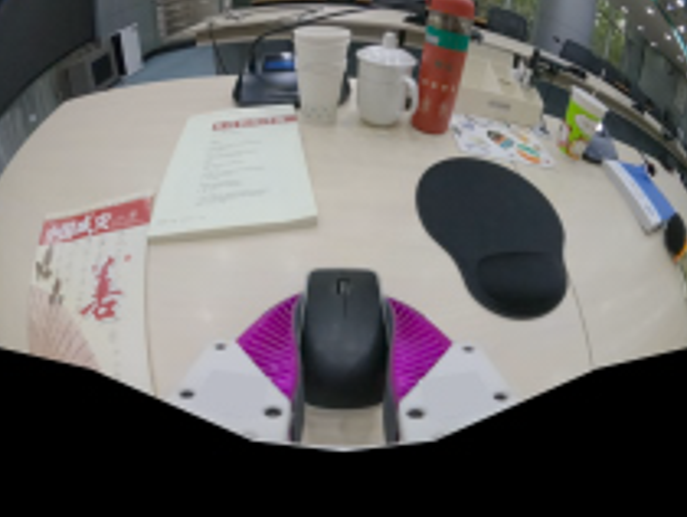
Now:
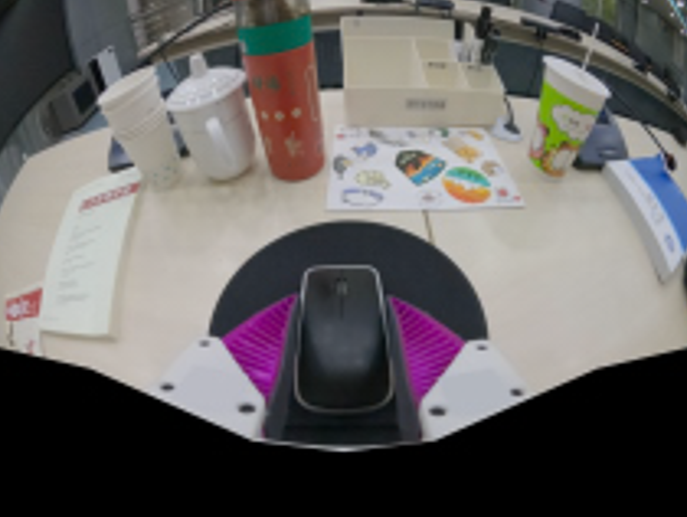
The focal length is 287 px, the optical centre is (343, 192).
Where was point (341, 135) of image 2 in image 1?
hidden
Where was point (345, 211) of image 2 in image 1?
[471, 154]
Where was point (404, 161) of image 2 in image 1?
[492, 136]
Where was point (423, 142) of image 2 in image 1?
[498, 128]
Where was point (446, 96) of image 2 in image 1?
[511, 102]
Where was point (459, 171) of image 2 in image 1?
[522, 146]
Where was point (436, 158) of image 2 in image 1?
[508, 137]
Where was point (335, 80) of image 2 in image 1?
hidden
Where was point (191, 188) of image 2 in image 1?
[350, 127]
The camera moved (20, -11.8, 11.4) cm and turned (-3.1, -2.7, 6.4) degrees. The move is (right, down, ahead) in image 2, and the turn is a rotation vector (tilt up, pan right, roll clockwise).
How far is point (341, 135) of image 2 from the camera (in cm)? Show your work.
Same point in image 1: hidden, so can't triangulate
Depth by eye ≈ 36.0 cm
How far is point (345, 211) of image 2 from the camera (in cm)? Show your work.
Same point in image 1: (471, 154)
Lens distortion: too large to triangulate
Depth by eye ≈ 27.2 cm
